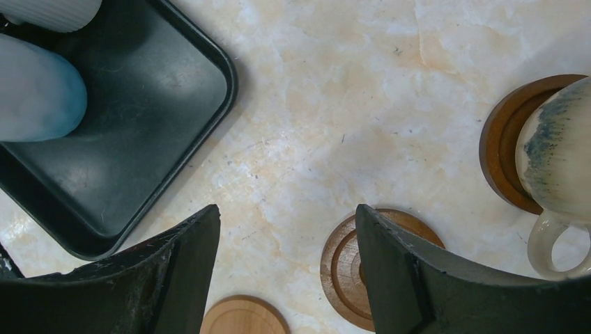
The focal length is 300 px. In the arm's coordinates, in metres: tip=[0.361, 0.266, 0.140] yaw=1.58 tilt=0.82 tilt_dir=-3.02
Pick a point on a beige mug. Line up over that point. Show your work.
Beige mug: pixel (553, 149)
Going straight down, the gripper lands at: (306, 184)
Error right in the picture ≈ 0.150 m
Error up in the picture ≈ 0.031 m
Picture right, in the arm's axes = (cos(yaw), sin(yaw)) = (cos(1.58), sin(1.58)) = (-0.009, 1.000)
Picture up, in the arm's axes = (-sin(yaw), cos(yaw)) = (-1.000, -0.009)
Move = error right · picture right + error up · picture up = 0.150 · (-0.009, 1.000) + 0.031 · (-1.000, -0.009) = (-0.032, 0.150) m
New position = tip + move = (0.361, 0.266) + (-0.032, 0.150) = (0.329, 0.416) m
Distance to move = √((-0.032)² + 0.150²) = 0.153 m
Lined up already (within 0.02 m)? 0.153 ≥ 0.02, so no
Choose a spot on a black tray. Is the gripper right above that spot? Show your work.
Black tray: pixel (87, 180)
Going straight down, the gripper lands at: (306, 184)
Error right in the picture ≈ -0.221 m
Error up in the picture ≈ -0.001 m
Picture right, in the arm's axes = (cos(yaw), sin(yaw)) = (cos(1.58), sin(1.58)) = (-0.009, 1.000)
Picture up, in the arm's axes = (-sin(yaw), cos(yaw)) = (-1.000, -0.009)
Move = error right · picture right + error up · picture up = -0.221 · (-0.009, 1.000) + (-0.001) · (-1.000, -0.009) = (0.003, -0.221) m
New position = tip + move = (0.361, 0.266) + (0.003, -0.221) = (0.364, 0.045) m
Distance to move = √(0.003² + (-0.221)²) = 0.221 m
Lined up (within 0.02 m)? 0.221 ≥ 0.02, so no
